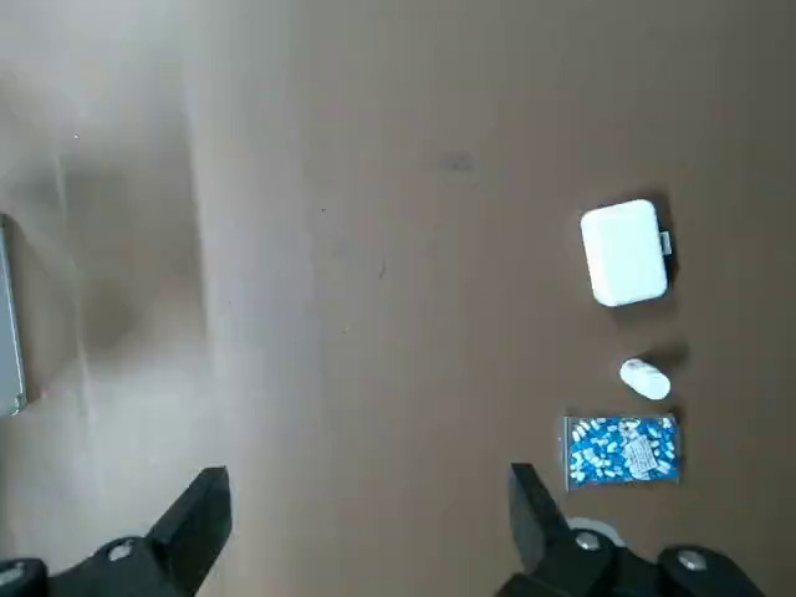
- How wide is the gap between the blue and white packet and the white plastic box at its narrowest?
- 0.14 meters
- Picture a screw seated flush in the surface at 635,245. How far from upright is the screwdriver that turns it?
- 1°
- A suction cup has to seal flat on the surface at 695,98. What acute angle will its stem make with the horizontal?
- 90°
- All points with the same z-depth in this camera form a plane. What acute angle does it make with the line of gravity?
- 83°
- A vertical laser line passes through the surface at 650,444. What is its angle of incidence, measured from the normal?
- 5°
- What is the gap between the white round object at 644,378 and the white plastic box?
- 0.07 meters
